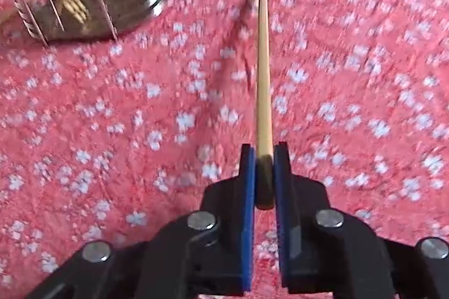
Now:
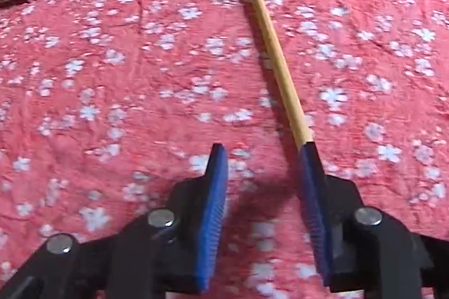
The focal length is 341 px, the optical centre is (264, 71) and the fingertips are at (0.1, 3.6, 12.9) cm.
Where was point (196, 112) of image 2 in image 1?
[320, 175]
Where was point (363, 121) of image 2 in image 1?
out of view
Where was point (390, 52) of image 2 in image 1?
out of view
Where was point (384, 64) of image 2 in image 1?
out of view
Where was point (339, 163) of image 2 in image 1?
[441, 221]
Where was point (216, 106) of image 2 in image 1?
[338, 172]
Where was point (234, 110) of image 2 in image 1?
[352, 173]
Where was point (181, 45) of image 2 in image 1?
[295, 109]
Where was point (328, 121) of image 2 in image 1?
[431, 185]
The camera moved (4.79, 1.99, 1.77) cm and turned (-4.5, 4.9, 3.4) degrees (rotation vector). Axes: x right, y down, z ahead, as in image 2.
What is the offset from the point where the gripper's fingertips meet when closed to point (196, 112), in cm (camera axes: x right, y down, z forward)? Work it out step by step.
Same point in image 1: (320, 175)
Lens distortion: small
Without the rotation = (320, 175) rotated by (4.5, -4.9, -3.4) degrees = (295, 143)
Shift in x = 295 - 196 = 99 px
Pixels from centre = 295 - 264 = 31 px
Depth = (focal length × move right - pixels from centre × move ahead) / shift = (341 × 4.79 - 31 × 1.77) / 99 = (1633.39 - 54.87) / 99 = 1578.52 / 99 = 15.9 cm
Right of the camera = (x - centre x) × depth / focal length = (196 - 264) × 15.9 / 341 = -3.2 cm
Down from the camera = (y - centre y) × depth / focal length = (112 - 71) × 15.9 / 341 = 1.9 cm
From the fingertips = (right, down, depth) - fingertips = (-3.2, 1.9, 15.9) - (0.1, 3.6, 12.9) = (-3.3, -1.7, 3.0) cm
Between the fingers? no
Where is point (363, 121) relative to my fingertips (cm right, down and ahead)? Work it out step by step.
Same point in image 1: out of view, so can't triangulate
Depth by eye ≈ 14.8 cm
Right of the camera ≈ 4.5 cm
Down from the camera ≈ 2.3 cm
From the fingertips = (right, down, depth) - fingertips = (4.5, 2.3, 14.8) - (0.1, 3.6, 12.9) = (4.4, -1.3, 1.9) cm
Between the fingers? no
